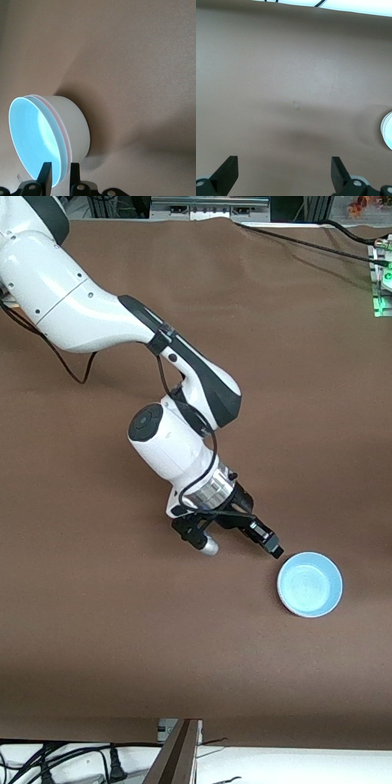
**Question:** Hey, is the white bowl at pixel (76, 130) within 0.093 meters of your fingertips right now?
**Answer:** yes

**Question:** Work out how far left or right the blue bowl at pixel (34, 140) is from the claw. (in meters) No need to be exact.
**Answer:** 0.05 to the left

**Question:** Seen from my wrist camera, is the pink bowl at pixel (58, 120) above or below my line, and how far (meters)? No need to be exact.
**Answer:** 0.04 up

**Question:** By how much should the gripper move forward to bring its tips level with the blue bowl at pixel (34, 140) (meters)? No need to be exact. Just the number.
**Answer:** 0.13

